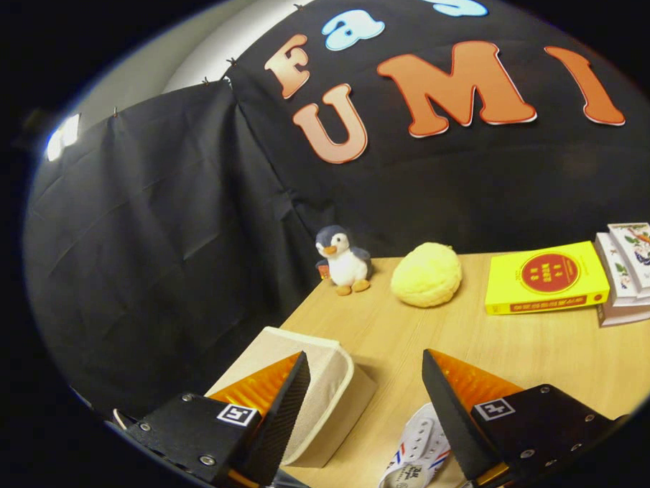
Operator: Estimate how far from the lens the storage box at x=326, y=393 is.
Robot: 10.3 in
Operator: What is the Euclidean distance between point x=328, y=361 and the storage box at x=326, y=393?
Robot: 2.2 in
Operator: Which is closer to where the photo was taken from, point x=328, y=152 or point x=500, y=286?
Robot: point x=500, y=286
